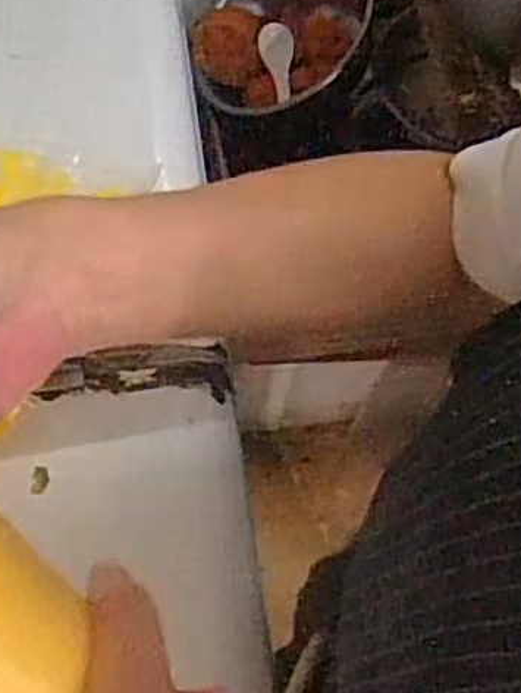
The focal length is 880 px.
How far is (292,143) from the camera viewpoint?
94.5 cm

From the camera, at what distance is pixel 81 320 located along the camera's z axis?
0.288 m

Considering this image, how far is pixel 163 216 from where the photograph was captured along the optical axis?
314mm

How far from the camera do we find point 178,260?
310 millimetres

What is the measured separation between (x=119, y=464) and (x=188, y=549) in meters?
0.065

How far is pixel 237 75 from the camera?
40.75 inches

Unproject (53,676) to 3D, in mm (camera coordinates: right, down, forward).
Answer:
(-55, 87, 237)

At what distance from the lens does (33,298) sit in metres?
0.271

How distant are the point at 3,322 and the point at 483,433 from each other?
17.4 cm

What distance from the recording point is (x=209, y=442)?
0.538 metres

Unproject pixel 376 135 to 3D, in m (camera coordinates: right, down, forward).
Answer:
(0.125, -0.229, 0.953)

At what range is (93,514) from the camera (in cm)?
52.1

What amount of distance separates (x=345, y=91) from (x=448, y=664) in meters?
0.729

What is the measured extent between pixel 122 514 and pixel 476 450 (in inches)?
10.25

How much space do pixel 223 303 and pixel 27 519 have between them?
0.821 feet

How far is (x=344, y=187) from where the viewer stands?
14.09 inches

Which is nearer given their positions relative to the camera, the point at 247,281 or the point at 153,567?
the point at 247,281

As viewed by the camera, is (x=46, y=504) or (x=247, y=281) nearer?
(x=247, y=281)

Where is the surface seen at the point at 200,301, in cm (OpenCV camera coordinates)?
(-2.2, -1.6, 31.9)

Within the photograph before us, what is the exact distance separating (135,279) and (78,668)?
0.124m
